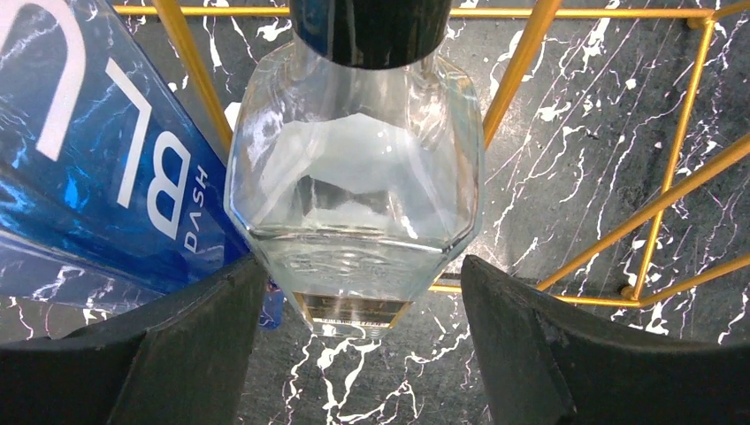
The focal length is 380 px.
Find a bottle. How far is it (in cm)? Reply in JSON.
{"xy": [352, 195], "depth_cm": 8.6}
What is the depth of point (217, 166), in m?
0.14
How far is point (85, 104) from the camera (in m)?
0.08
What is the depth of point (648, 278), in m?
0.29
